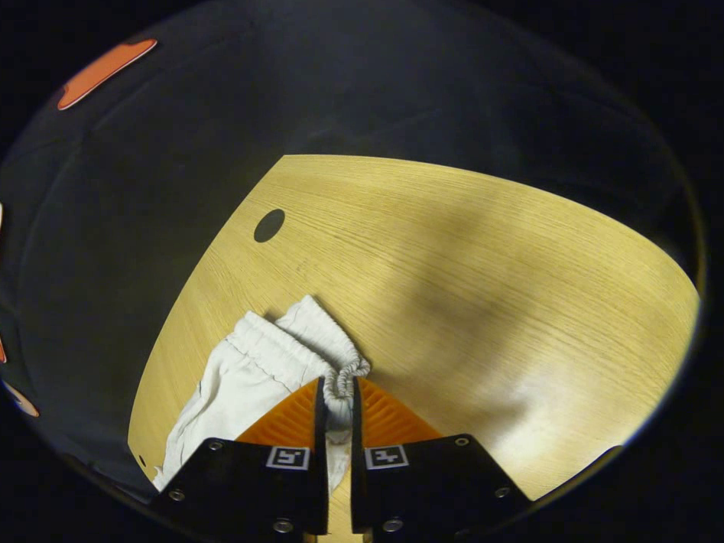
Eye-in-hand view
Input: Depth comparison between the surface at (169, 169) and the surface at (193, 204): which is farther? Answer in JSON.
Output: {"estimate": "surface at (193, 204)"}
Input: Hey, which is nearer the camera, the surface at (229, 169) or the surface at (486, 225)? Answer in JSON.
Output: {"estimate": "surface at (486, 225)"}
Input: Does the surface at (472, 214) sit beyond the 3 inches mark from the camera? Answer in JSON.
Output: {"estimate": true}
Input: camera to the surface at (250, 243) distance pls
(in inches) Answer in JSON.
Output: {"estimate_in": 12.7}
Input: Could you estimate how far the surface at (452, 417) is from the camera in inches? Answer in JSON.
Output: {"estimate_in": 4.8}
